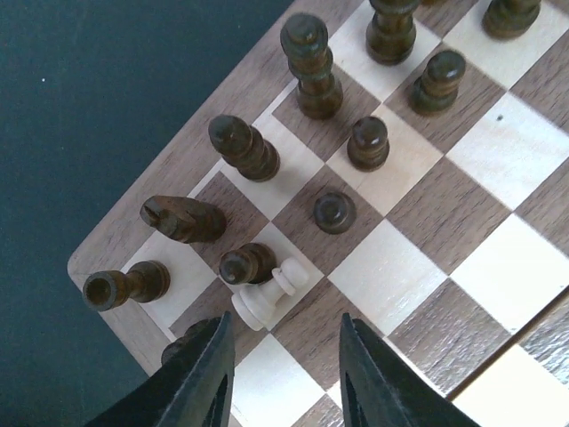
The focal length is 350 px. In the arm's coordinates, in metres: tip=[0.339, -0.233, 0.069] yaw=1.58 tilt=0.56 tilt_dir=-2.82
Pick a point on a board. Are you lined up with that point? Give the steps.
Board: pixel (451, 261)
Spot straight below the gripper: (306, 312)
Error right in the picture ≈ 0.051 m
Error up in the picture ≈ 0.020 m
Picture right, in the arm's axes = (cos(yaw), sin(yaw)) = (cos(1.58), sin(1.58)) = (-0.009, 1.000)
Picture up, in the arm's axes = (-sin(yaw), cos(yaw)) = (-1.000, -0.009)
Move = error right × picture right + error up × picture up = 0.051 × (-0.009, 1.000) + 0.020 × (-1.000, -0.009) = (-0.020, 0.051) m
Goal = tip + move = (0.339, -0.233) + (-0.020, 0.051) = (0.319, -0.182) m
Distance to move = √((-0.020)² + 0.051²) = 0.055 m
Lined up (within 0.02 m)? 0.055 ≥ 0.02, so no
